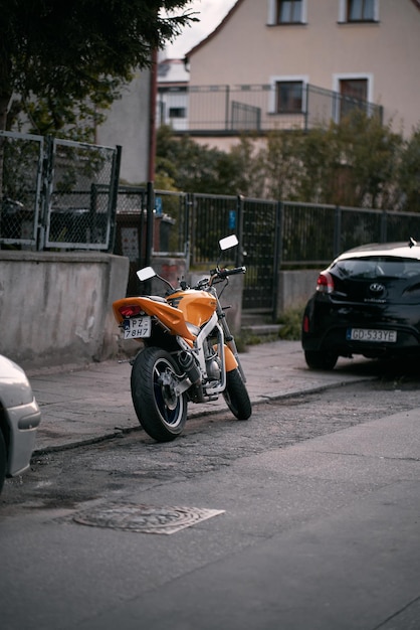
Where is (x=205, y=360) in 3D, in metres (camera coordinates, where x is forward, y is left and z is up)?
(9.32, 0.04, -0.36)

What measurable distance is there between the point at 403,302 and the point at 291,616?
8557 millimetres

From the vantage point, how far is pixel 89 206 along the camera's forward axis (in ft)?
44.0

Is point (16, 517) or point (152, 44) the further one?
point (152, 44)

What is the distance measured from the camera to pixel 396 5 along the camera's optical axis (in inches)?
1587

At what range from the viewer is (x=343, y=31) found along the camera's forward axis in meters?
41.2

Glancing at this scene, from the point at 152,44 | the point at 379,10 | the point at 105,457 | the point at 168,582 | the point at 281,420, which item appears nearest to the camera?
the point at 168,582

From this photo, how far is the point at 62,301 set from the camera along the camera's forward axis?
12.5 m

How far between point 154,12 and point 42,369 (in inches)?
147

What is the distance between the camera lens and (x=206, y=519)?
6.18 m

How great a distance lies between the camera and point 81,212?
13.3 m

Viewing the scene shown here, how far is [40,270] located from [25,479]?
505cm

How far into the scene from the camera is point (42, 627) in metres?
4.41

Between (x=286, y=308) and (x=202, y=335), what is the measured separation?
902cm

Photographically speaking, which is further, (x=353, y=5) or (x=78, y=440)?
(x=353, y=5)

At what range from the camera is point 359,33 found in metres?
41.0

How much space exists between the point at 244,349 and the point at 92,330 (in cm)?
291

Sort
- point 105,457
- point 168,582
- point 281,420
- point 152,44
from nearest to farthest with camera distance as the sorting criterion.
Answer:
point 168,582, point 105,457, point 281,420, point 152,44

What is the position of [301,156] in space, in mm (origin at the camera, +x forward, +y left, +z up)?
(28375, -2182, 3756)

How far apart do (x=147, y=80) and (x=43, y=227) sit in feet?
33.5

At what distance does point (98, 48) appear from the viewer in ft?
37.6

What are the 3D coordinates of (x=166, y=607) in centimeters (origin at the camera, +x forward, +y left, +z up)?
(465, 17, -114)

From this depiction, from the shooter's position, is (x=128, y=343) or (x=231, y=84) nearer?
(x=128, y=343)
